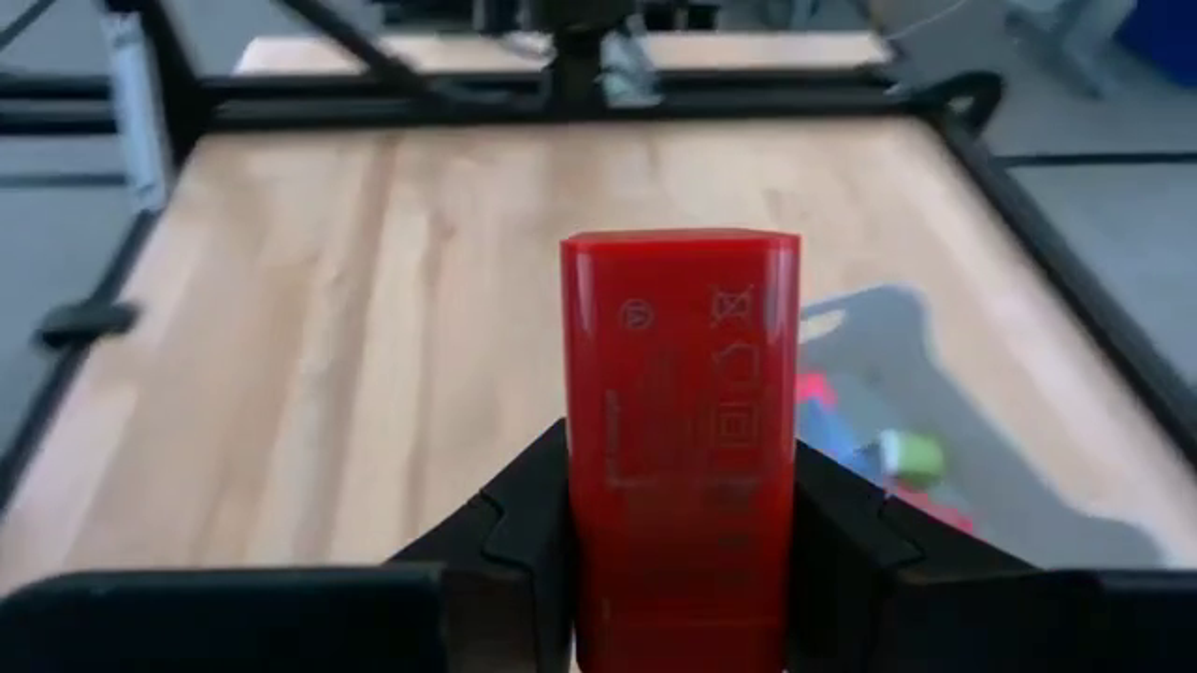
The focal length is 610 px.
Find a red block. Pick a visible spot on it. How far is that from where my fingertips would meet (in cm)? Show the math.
Where the fingertips would meet: at (659, 445), depth ≈ 10.9 cm
Red block: at (679, 296), depth ≈ 6.5 cm
Forward = object depth - fingertip depth = 6.5 - 10.9 = -4.4 cm
Right of the fingertips ≈ -0.2 cm
Down from the fingertips ≈ -2.3 cm
Total distance = √(forward² + right² + down²) = √((-4.4)² + (-0.2)² + (-2.3)²) = 5.0 cm
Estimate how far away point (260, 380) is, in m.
0.403
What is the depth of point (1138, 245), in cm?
187.5
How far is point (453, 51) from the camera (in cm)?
67.0
